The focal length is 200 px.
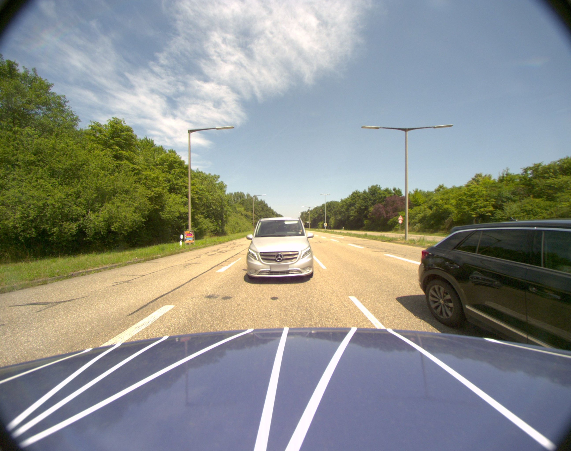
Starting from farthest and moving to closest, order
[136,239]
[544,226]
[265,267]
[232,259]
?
[544,226] → [136,239] → [232,259] → [265,267]

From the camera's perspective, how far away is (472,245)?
2655mm

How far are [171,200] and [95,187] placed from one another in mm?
6656

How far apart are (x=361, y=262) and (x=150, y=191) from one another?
15.9 meters

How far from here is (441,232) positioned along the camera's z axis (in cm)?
3037

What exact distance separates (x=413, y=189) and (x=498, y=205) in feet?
59.8

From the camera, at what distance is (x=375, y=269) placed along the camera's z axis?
24.1ft

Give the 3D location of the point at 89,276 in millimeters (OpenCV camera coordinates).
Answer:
(-6832, 1670, 6956)

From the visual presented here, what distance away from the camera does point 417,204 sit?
42389 mm

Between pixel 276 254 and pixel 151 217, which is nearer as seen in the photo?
pixel 276 254

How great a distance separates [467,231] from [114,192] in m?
37.7

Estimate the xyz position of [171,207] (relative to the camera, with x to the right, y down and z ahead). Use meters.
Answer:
(-10.25, -1.80, 17.87)

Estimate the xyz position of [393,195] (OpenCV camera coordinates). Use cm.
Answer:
(2570, -777, 4821)

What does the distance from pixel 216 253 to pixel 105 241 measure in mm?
8511

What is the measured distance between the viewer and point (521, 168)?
2349 centimetres

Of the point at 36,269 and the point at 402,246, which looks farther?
the point at 402,246

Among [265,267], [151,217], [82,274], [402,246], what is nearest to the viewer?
[265,267]

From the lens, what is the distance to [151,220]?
58.0 feet

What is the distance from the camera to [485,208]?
87.1 ft

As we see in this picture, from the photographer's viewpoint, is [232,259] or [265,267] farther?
[232,259]

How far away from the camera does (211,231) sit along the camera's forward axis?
3099cm

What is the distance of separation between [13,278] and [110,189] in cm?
633

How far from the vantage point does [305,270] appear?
5148mm
